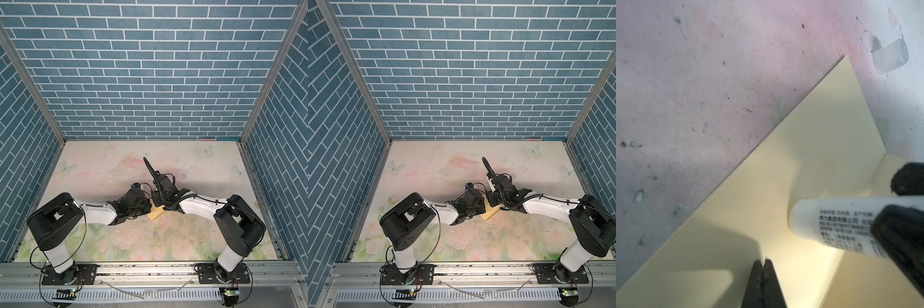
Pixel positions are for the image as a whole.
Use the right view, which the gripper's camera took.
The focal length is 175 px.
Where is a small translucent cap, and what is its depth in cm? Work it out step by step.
Pixel: (889, 55)
Edges: (885, 46), (896, 68)
Apparent size = sqrt((896 - 885)^2 + (68 - 46)^2) = 25 px
Real size: about 2.5 cm
Depth = focal length * real size / apparent size = 175 * 2.5 / 25 = 17.5 cm
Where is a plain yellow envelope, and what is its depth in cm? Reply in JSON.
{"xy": [788, 171], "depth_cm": 11.6}
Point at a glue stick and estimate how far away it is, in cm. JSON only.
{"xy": [829, 222], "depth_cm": 8.8}
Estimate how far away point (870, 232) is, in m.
0.067
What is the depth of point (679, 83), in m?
0.084
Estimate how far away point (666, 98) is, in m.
0.081
